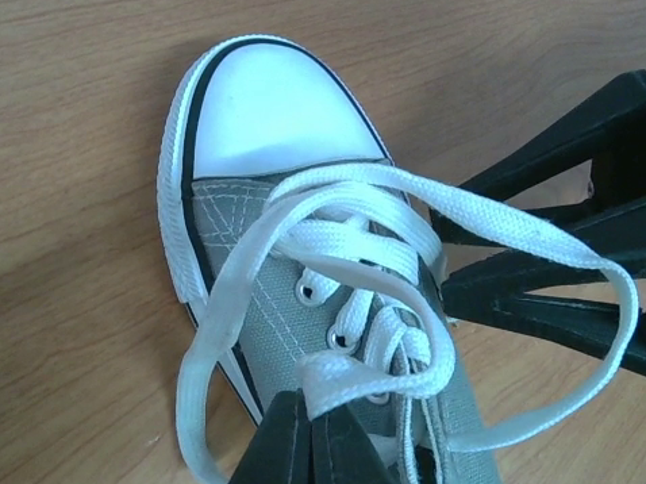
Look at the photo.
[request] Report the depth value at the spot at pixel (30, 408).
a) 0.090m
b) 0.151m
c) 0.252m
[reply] b
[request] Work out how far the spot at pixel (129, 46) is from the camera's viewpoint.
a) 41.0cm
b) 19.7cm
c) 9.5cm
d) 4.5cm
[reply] b
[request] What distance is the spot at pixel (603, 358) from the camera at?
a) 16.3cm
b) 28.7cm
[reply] a
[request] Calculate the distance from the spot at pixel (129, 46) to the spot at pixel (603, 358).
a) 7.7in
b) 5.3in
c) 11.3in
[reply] a
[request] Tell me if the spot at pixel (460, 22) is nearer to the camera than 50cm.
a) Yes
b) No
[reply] a
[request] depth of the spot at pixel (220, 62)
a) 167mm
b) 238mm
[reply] a
